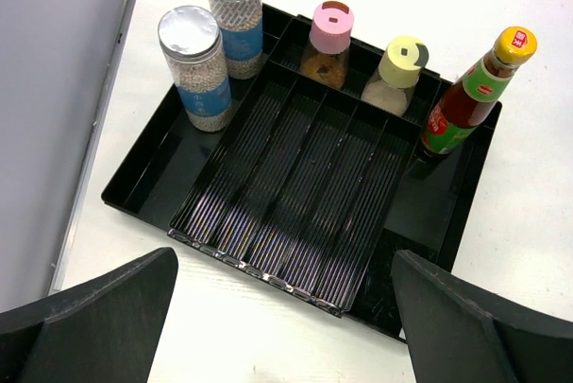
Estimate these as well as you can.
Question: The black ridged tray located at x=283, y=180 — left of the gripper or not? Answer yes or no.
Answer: Yes.

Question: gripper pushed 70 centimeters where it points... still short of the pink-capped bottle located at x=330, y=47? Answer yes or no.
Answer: No.

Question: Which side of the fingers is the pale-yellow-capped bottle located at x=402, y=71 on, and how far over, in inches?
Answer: Right 4.6 inches.

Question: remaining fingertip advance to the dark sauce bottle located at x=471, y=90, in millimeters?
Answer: Around 244 millimeters.

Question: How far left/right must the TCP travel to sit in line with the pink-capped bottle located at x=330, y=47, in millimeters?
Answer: Right 41 millimeters.

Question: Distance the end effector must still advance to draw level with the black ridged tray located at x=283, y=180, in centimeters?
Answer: Around 23.5 centimeters.

